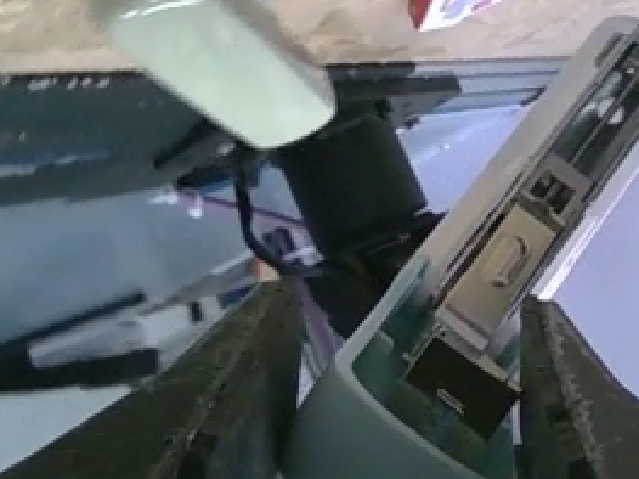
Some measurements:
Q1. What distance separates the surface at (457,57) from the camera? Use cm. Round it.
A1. 57

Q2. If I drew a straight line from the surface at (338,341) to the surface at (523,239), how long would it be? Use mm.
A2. 373

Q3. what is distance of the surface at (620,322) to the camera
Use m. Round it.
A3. 0.78

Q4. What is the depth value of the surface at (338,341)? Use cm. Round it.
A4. 52

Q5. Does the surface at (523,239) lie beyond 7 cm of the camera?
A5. yes

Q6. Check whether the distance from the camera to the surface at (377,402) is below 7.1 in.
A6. yes

